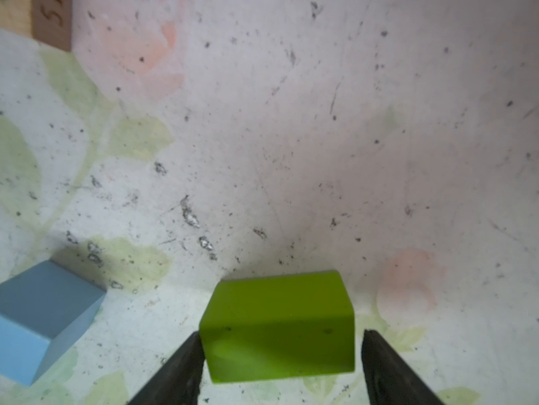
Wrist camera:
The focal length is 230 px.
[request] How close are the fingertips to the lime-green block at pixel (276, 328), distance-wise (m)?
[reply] Estimated at 0.013 meters.
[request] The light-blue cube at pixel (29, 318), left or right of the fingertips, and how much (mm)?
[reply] Roughly 99 millimeters left.
